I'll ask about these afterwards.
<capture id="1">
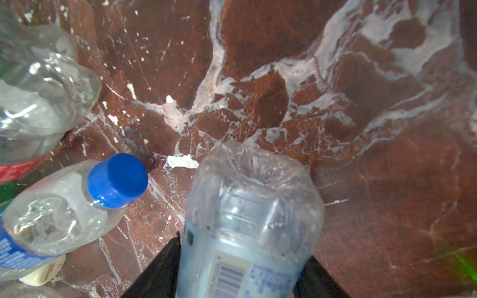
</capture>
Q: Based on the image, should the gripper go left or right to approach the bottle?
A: left
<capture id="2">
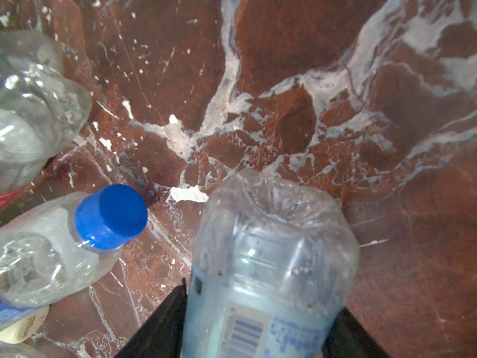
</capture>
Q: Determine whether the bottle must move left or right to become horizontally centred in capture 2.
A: right
